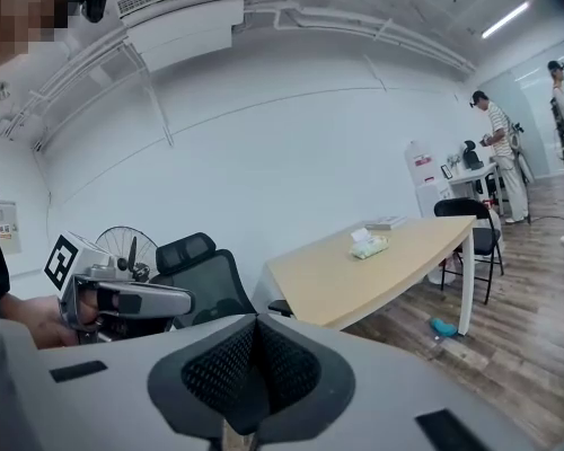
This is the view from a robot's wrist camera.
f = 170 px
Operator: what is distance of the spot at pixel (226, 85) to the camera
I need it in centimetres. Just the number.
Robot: 142.0
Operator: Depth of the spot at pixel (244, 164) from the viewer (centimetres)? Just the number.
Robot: 143.7
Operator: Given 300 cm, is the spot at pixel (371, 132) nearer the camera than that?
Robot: Yes.
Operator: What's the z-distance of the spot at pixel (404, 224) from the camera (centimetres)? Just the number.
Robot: 101.8
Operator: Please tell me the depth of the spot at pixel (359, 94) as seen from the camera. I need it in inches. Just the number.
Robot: 68.0
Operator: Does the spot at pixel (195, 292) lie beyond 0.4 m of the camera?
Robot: Yes.
